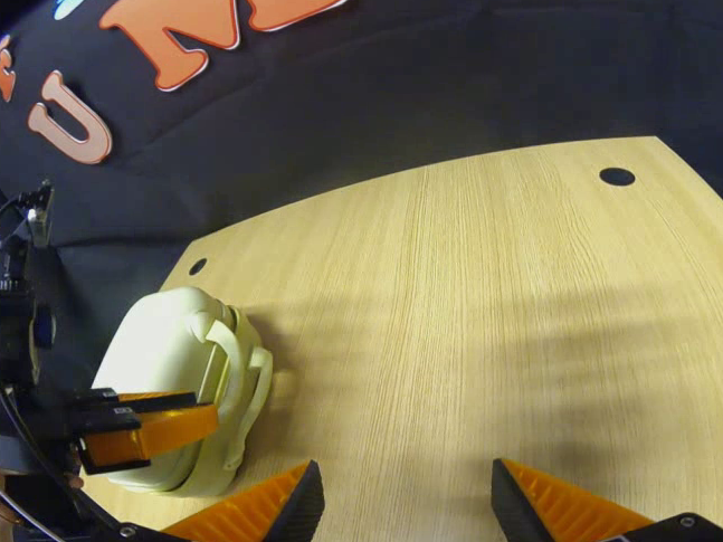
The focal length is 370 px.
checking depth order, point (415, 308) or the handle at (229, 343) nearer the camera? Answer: The handle at (229, 343).
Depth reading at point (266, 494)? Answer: ~10.7 centimetres.
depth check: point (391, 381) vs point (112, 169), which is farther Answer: Point (112, 169).
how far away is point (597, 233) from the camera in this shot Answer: ~37.9 centimetres.
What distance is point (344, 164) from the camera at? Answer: ~66.3 centimetres.
